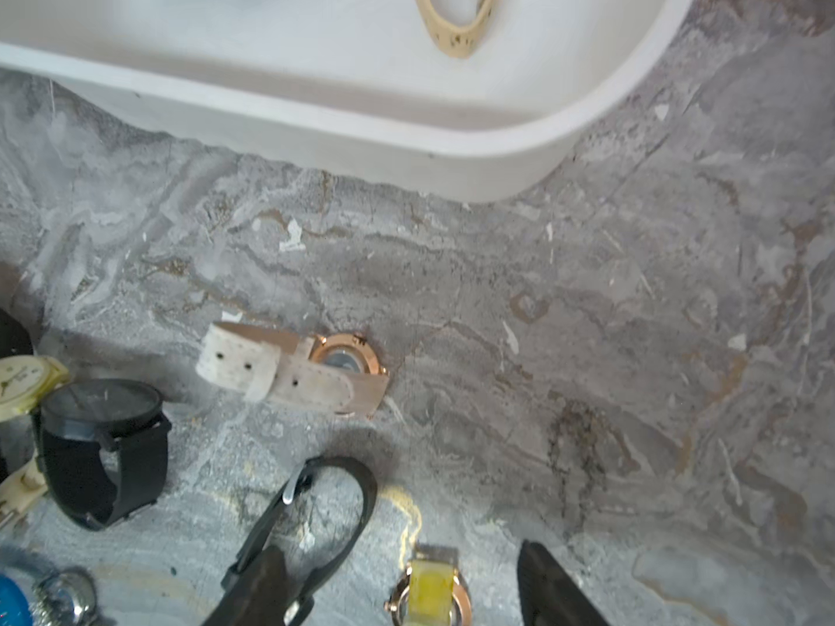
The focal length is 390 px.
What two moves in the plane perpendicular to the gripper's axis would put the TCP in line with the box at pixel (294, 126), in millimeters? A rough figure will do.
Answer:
32 left, 90 up
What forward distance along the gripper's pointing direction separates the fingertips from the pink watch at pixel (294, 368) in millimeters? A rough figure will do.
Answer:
37
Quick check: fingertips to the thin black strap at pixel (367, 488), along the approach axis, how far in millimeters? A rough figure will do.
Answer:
50
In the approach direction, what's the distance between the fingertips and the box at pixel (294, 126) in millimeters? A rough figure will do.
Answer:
57
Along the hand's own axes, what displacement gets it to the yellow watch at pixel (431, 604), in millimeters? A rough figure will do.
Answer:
8 right, 53 down, 24 forward
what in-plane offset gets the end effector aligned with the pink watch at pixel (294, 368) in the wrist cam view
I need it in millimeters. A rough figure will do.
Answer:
34 left, 31 up
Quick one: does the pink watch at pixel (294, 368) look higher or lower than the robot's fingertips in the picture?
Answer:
higher
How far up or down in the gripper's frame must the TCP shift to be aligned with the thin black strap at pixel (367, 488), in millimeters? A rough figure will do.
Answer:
26 down
